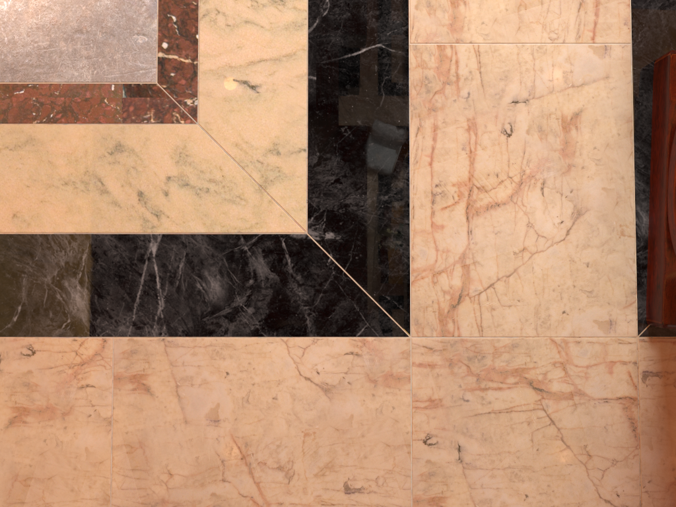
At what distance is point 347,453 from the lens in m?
1.28

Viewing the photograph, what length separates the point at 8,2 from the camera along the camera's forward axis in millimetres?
1321

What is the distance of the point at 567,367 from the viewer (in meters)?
1.29

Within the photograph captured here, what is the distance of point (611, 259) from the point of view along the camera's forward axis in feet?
4.26

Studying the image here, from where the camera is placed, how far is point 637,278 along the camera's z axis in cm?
130

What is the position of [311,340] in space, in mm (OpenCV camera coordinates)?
(-58, 243, 1290)

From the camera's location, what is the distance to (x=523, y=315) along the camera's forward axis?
1.29 metres

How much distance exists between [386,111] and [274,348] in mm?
583

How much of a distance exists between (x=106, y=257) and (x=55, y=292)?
0.14m

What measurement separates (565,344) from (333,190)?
0.62 m

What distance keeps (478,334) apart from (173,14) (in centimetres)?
99

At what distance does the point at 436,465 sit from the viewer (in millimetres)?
1280

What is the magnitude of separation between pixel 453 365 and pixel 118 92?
0.96 meters

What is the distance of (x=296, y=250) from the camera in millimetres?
1299

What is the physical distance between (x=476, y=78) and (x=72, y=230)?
962 millimetres

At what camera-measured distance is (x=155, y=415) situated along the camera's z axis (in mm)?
1284

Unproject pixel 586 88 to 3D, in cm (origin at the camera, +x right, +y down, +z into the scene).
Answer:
(56, -32, 131)

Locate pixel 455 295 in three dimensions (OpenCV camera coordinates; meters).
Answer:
(0.26, 0.14, 1.29)
